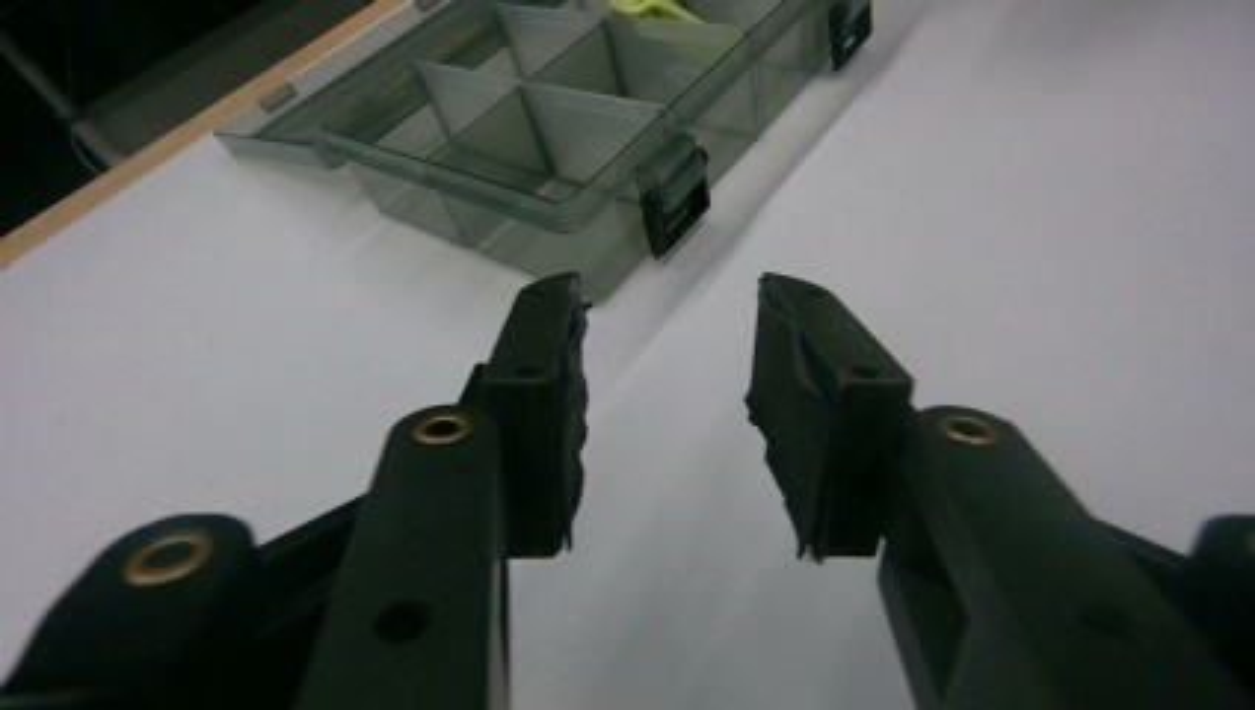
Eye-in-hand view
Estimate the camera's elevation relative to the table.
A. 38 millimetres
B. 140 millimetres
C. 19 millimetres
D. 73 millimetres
B
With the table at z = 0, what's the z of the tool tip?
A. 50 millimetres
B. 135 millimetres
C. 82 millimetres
A
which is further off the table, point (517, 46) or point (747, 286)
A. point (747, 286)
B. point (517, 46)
B
